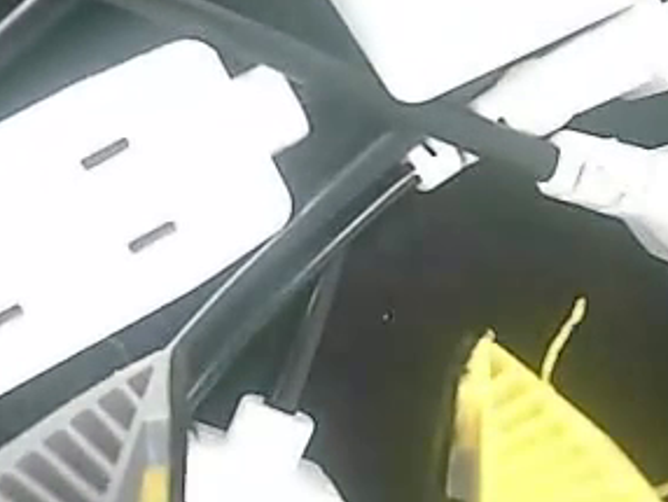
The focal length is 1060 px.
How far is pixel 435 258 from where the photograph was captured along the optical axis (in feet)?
0.51

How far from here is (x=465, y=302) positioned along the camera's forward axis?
0.522 feet

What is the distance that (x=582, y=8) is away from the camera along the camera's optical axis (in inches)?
5.13

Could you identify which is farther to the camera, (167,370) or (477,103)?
(477,103)

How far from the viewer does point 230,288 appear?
5.57 inches

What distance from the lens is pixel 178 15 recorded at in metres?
0.14

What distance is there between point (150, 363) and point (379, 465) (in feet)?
0.18

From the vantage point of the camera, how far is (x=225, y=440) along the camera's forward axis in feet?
0.48

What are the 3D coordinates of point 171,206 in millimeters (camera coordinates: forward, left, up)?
(134, 21, 6)

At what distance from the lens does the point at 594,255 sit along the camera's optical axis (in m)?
0.16

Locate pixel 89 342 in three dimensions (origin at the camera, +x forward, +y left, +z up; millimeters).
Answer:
(137, 32, -12)

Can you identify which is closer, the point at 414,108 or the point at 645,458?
the point at 414,108

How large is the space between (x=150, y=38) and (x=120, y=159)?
22 millimetres

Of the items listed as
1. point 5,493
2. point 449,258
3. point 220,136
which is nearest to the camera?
point 5,493

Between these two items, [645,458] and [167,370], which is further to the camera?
[645,458]

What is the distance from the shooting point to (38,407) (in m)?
0.15

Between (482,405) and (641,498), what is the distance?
20 mm

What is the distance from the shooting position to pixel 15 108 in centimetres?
14.4

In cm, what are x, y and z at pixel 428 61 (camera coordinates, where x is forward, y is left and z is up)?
(12.8, -1.1, 2.3)

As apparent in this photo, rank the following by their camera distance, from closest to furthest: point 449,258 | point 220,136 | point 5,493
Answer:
point 5,493, point 220,136, point 449,258

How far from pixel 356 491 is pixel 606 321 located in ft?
0.15

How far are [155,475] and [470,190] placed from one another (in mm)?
68
